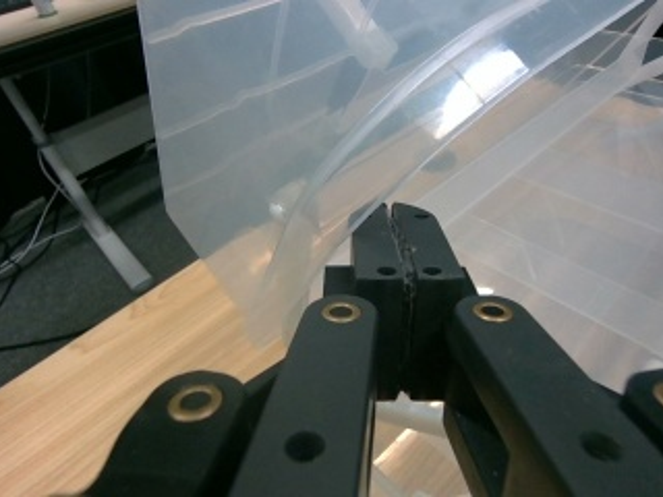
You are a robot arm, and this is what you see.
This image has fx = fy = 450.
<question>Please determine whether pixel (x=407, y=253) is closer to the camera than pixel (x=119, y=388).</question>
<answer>Yes</answer>
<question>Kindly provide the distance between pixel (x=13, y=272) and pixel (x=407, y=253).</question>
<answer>Roughly 1.85 m</answer>
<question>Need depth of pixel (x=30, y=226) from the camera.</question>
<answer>Roughly 1.76 m</answer>
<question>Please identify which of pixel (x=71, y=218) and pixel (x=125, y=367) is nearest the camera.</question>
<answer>Pixel (x=125, y=367)</answer>
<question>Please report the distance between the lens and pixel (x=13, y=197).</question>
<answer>Roughly 1.79 m</answer>
